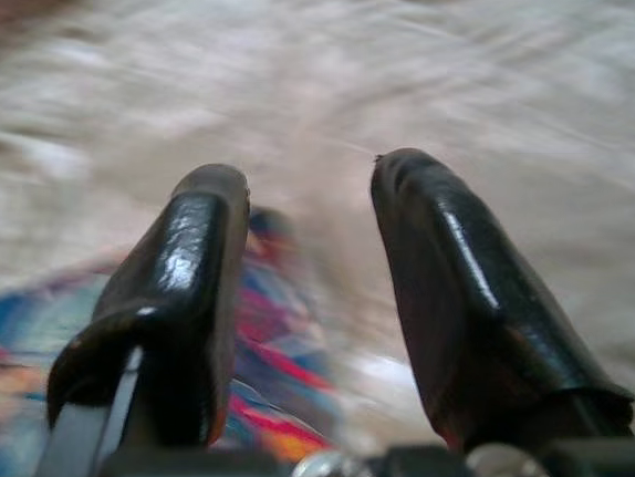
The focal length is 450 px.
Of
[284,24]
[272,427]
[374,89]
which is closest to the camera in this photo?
[272,427]

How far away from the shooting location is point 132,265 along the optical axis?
0.214ft

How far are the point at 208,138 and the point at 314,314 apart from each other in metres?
0.14

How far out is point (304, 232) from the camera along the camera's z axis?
23.5cm

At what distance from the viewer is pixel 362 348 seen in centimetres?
19.8

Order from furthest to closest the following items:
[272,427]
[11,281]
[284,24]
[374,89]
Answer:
[284,24]
[374,89]
[11,281]
[272,427]

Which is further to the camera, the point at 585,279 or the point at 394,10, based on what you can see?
the point at 394,10

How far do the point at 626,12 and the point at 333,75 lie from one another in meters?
0.19

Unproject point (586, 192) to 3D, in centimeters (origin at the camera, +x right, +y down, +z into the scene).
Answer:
(13.3, -2.3, 22.6)

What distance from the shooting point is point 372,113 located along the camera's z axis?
274 millimetres

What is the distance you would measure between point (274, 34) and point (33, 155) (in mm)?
190

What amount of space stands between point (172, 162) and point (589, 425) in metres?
0.26

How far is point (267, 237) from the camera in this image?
0.772 feet

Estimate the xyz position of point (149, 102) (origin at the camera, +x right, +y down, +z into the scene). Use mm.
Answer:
(-118, -96, 311)

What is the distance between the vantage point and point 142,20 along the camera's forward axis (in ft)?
1.20

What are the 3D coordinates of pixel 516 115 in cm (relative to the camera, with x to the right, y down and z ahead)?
(11.3, -7.0, 25.8)

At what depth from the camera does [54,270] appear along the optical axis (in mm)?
232

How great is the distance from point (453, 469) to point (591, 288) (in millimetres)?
183

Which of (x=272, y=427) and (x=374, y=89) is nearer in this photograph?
(x=272, y=427)

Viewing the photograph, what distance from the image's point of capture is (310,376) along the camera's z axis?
192mm

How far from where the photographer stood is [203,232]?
2.55 inches

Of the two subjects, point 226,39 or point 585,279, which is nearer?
point 585,279

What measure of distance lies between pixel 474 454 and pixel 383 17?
0.33m
